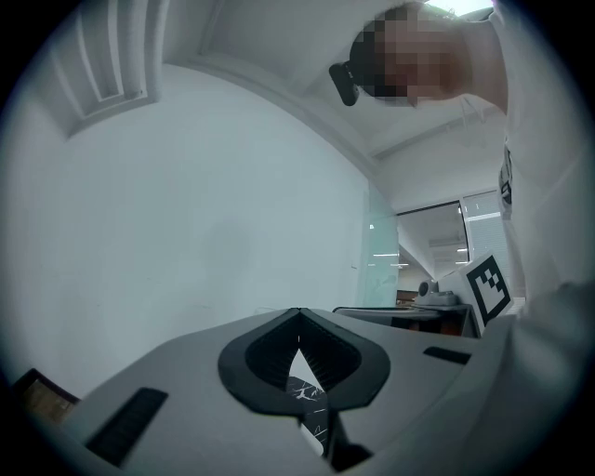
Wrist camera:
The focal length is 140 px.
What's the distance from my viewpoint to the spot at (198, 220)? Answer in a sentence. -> From where the picture was taken, the spot at (198, 220) is about 0.582 meters away.
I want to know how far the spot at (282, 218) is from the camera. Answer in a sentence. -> The camera is separated from the spot at (282, 218) by 0.833 meters.
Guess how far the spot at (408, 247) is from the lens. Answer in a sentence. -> The distance between the camera and the spot at (408, 247) comes out to 2.516 meters.
